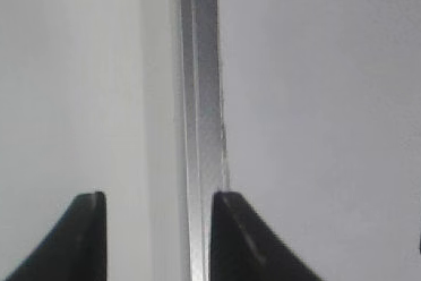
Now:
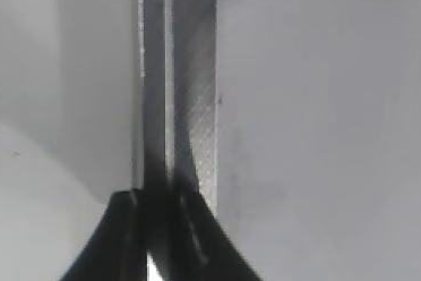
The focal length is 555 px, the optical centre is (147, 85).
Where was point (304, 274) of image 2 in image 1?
[268, 17]
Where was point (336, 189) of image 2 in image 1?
out of view
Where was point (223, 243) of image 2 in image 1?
on the gripper
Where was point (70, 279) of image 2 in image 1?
on the gripper
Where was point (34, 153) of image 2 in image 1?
out of view
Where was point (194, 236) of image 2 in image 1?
on the gripper
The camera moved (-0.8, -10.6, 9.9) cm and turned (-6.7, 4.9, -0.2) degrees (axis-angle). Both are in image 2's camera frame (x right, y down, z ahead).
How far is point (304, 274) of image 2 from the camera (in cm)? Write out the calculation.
Same point in image 1: (268, 17)
Lens distortion: small
Without the rotation = (268, 17) rotated by (6.7, -4.9, 0.2) degrees = (221, -48)
Shift in y = -48 - 274 = -322 px
Pixels from centre = -48 - 85 = -133 px
Depth = (focal length × move down - pixels from centre × move ahead) / shift = (555 × (-10.6) - (-133) × 9.9) / (-322) = (-5883 - (-1316.7)) / (-322) = -4566.3 / (-322) = 14.2 cm
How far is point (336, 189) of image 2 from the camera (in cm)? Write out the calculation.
Same point in image 1: out of view, so can't triangulate
Depth by eye ≈ 13.7 cm
